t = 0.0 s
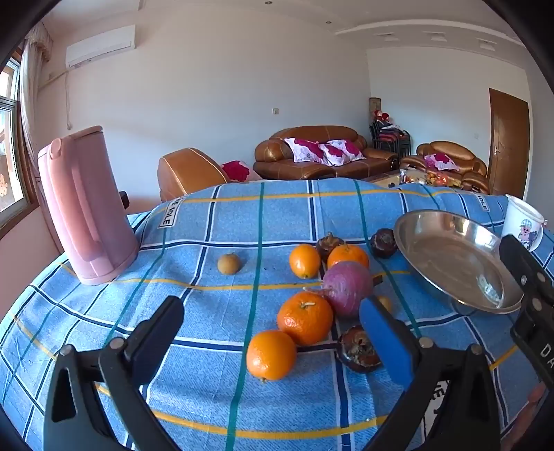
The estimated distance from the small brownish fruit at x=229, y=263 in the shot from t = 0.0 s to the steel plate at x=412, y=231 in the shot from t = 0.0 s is 0.270m.
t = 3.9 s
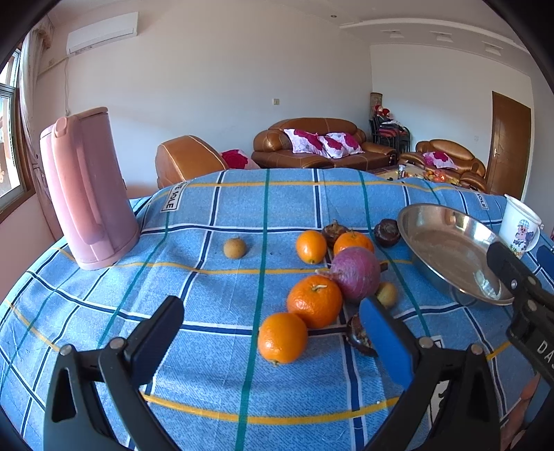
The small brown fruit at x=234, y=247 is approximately 0.029m in width.
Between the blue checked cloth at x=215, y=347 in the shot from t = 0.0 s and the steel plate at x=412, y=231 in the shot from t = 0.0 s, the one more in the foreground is the blue checked cloth.
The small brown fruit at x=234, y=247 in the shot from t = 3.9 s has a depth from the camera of 0.253m.
